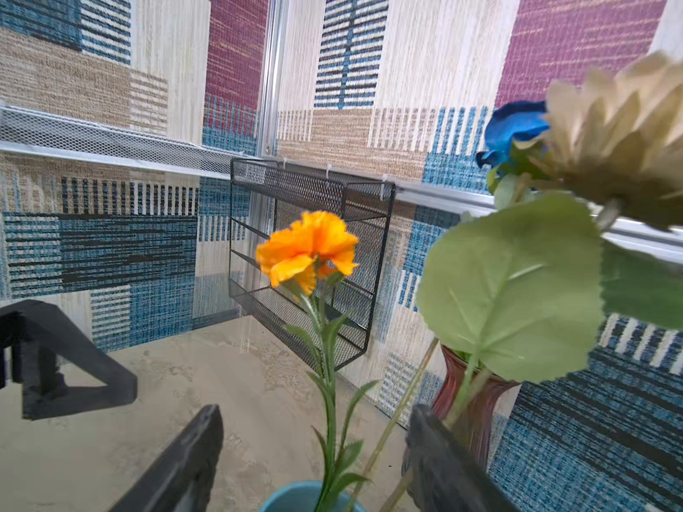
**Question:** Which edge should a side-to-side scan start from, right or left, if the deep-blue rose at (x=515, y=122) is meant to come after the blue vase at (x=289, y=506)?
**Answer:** Left.

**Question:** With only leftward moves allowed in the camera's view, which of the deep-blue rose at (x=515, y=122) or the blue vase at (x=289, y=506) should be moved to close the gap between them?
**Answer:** The deep-blue rose.

